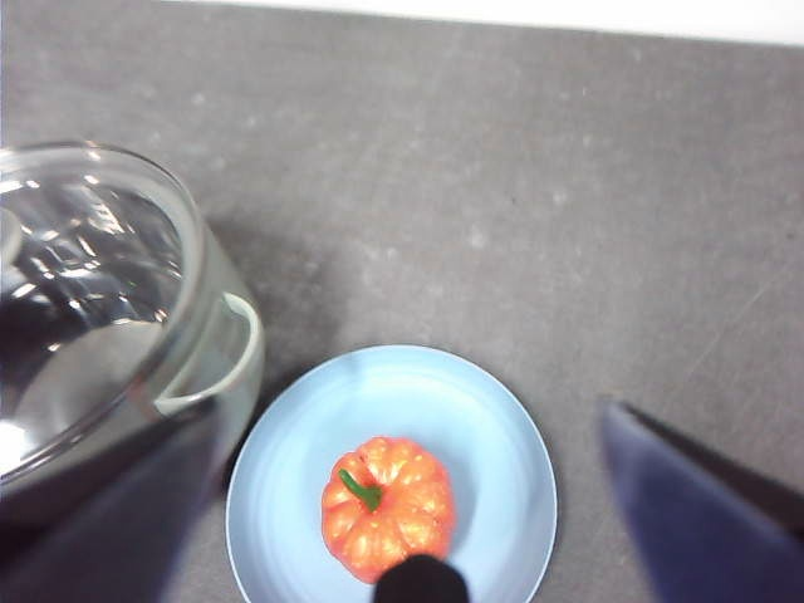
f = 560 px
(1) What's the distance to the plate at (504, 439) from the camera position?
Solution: 37.7 cm
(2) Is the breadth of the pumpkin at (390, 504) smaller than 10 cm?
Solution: Yes
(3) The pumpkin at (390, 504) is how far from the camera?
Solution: 30.8 cm
